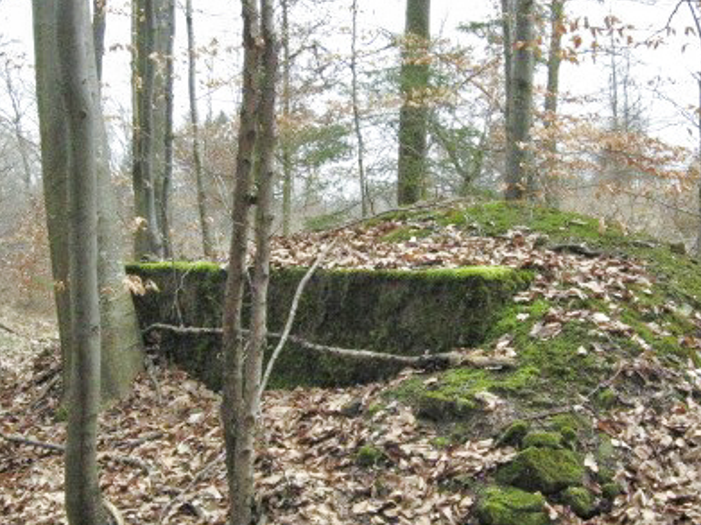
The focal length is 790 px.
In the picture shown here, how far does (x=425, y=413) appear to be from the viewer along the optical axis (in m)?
5.21

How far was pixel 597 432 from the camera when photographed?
189 inches

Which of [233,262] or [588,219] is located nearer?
[233,262]

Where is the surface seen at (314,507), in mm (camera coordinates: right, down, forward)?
(-209, 1437, 4634)

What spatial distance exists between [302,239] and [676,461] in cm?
459

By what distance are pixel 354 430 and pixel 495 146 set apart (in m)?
7.24

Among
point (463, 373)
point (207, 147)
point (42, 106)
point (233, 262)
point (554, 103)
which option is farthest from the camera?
point (207, 147)

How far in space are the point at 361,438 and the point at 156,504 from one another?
141 cm

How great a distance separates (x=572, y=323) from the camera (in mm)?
5688

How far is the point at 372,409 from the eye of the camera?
5.49m

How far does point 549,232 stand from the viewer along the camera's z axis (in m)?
7.36

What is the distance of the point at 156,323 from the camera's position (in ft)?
25.3

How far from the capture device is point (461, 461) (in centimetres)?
465

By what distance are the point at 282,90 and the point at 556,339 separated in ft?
29.6

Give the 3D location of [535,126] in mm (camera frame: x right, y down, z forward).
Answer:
(1970, -1452, 8406)

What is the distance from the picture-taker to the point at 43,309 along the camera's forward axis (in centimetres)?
1777

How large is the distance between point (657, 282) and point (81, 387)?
179 inches

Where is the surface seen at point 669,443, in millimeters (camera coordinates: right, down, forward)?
(1963, 1114, 4822)

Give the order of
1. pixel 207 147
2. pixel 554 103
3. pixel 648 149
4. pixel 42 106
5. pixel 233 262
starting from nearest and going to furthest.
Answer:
pixel 233 262 < pixel 42 106 < pixel 648 149 < pixel 554 103 < pixel 207 147

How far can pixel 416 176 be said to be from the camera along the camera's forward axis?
11.0 metres

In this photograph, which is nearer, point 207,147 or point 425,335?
point 425,335

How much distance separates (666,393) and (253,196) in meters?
3.06

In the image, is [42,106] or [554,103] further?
[554,103]
